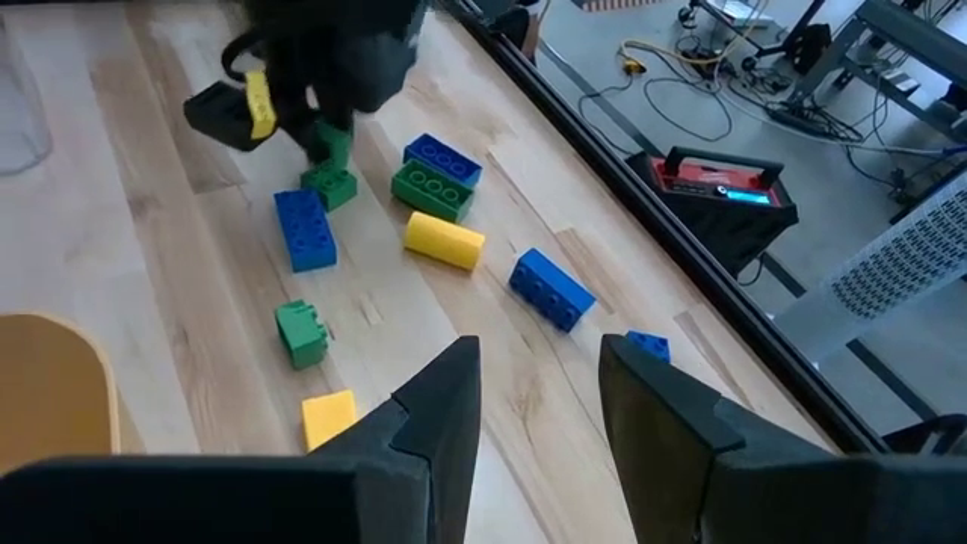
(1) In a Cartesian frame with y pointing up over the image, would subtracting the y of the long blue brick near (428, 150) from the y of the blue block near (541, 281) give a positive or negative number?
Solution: negative
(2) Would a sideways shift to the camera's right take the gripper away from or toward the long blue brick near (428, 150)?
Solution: away from
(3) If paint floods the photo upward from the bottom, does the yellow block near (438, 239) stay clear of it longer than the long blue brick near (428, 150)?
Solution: no
